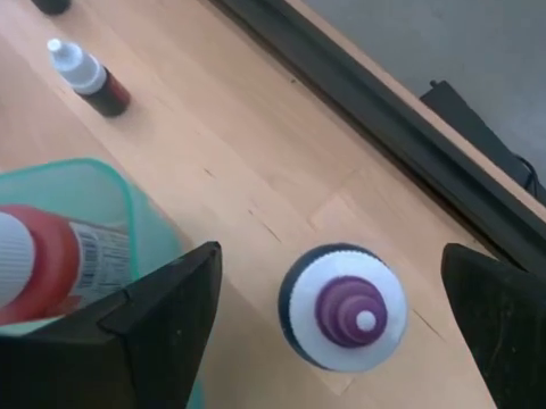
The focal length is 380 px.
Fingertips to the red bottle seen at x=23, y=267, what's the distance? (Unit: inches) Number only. 3.3
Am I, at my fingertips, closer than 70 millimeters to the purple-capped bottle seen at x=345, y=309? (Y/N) Y.
